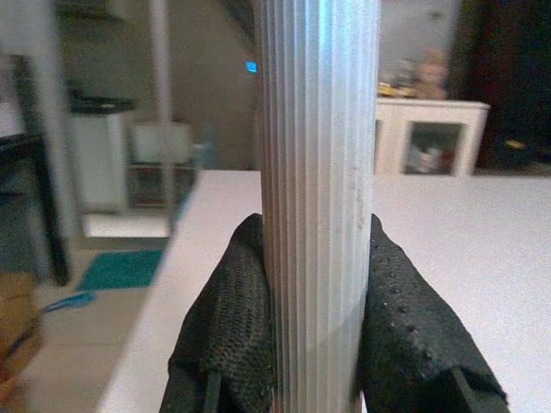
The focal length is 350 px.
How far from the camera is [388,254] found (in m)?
0.069

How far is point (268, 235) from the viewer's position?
0.221 ft

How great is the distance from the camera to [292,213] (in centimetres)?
6.4

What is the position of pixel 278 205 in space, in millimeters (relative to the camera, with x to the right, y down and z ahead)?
(0, 0, 63)

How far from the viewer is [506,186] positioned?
2.998 feet

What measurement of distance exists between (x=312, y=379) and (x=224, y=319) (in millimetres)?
25

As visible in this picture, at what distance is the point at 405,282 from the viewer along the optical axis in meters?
0.063

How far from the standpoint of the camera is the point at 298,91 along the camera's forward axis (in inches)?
2.32

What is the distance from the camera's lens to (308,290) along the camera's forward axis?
6.4 cm

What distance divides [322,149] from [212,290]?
3.2cm

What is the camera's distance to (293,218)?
64mm

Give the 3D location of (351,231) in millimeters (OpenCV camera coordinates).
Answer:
(13, 4, 62)

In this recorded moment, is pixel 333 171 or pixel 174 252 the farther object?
pixel 174 252

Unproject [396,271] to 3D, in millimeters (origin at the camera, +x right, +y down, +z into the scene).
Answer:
(23, 12, 66)

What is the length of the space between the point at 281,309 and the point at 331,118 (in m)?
0.036

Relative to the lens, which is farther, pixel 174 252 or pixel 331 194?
pixel 174 252

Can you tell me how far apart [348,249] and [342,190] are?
11 millimetres

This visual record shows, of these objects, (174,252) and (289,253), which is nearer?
(289,253)

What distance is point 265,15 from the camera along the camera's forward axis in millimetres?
62
